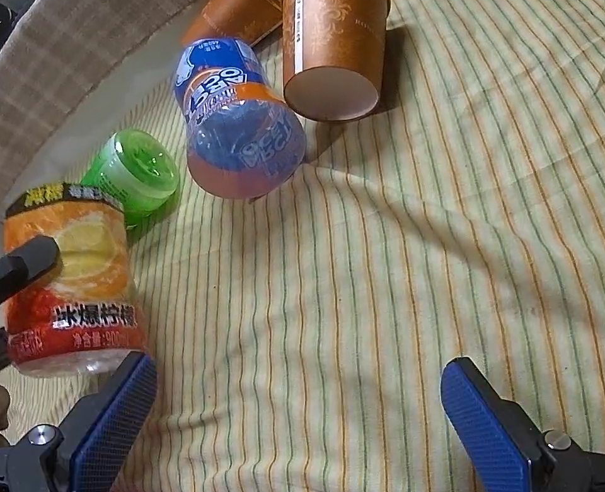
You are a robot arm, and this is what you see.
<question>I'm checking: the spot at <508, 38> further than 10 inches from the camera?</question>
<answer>no</answer>
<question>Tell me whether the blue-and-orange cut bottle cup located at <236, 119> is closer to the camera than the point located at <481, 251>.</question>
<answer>no</answer>
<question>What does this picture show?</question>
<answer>A gripper with two blue-padded fingers is over a striped cloth, with brown paper cups and several colourful plastic containers or bottle pieces towards the top and left.</answer>
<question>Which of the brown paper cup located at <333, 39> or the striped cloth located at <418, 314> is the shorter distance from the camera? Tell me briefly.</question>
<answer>That's the striped cloth.</answer>
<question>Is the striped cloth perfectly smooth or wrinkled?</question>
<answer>Wrinkled</answer>
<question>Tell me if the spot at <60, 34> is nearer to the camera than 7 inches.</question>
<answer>no</answer>
